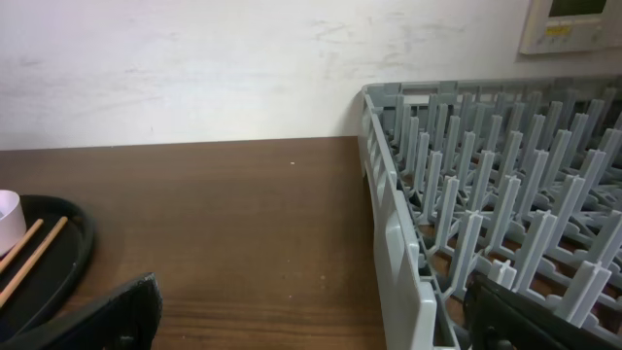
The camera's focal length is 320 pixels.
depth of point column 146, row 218 about 0.419 metres
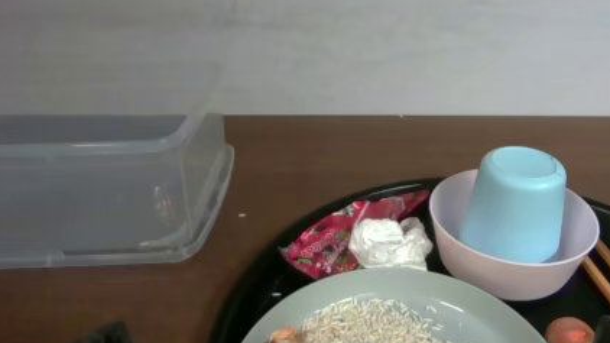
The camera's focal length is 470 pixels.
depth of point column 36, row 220 about 0.398 metres
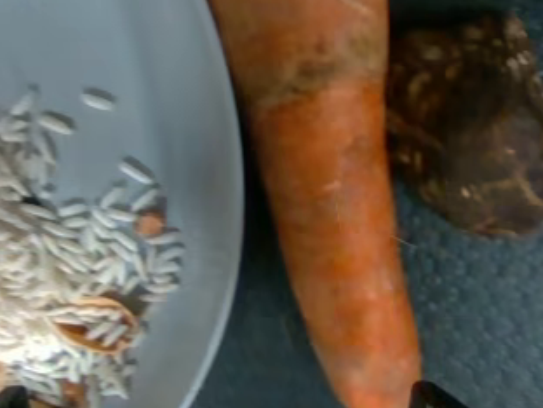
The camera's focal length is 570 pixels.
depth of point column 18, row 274 about 0.121 metres
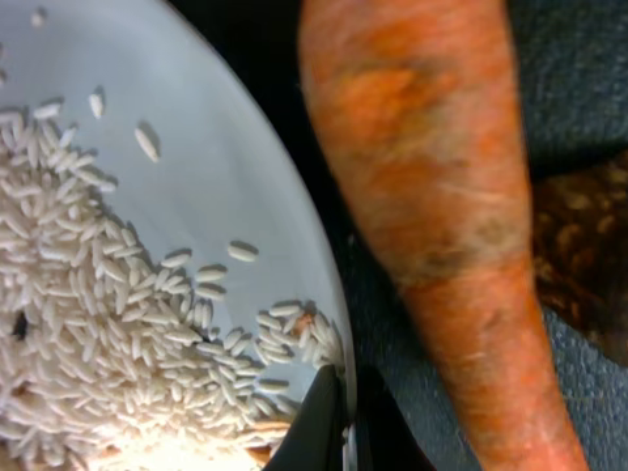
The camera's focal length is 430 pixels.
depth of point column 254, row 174 about 0.089 metres
